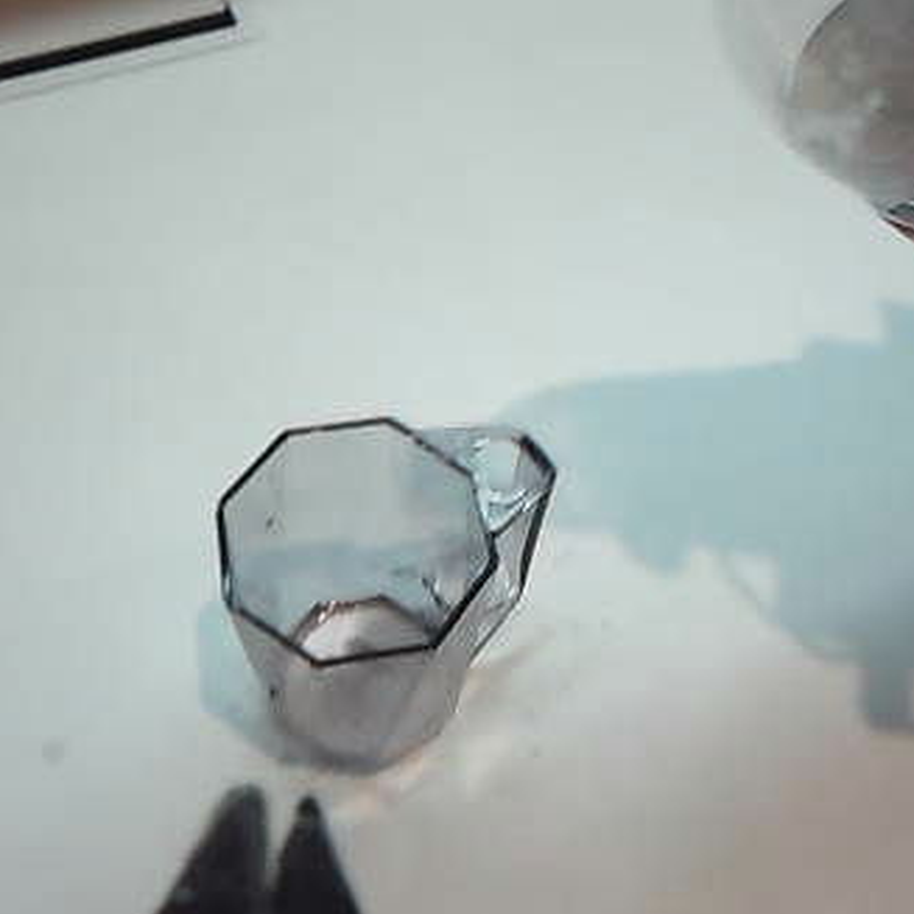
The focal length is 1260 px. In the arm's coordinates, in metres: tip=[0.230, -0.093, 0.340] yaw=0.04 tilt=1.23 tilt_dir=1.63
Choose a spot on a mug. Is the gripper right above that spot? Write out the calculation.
Mug: at (373, 593)
Where the gripper would land: below the image
Gap right in the image ~ -0.009 m
Gap up in the image ~ 0.190 m
Image right, in the arm's axes = (cos(yaw), sin(yaw)) = (cos(0.04), sin(0.04)) = (0.999, 0.040)
Image up, in the arm's axes = (-sin(yaw), cos(yaw)) = (-0.040, 0.999)
Move = gap right * image right + gap up * image up = -0.009 * (0.999, 0.040) + 0.190 * (-0.040, 0.999) = (-0.017, 0.189) m
New position = tip + move = (0.230, -0.093) + (-0.017, 0.189) = (0.213, 0.096) m
Length of the move = sqrt((-0.017)**2 + 0.189**2) = 0.190 m
Lined up (within 0.02 m)? 0.190 >= 0.02, so no
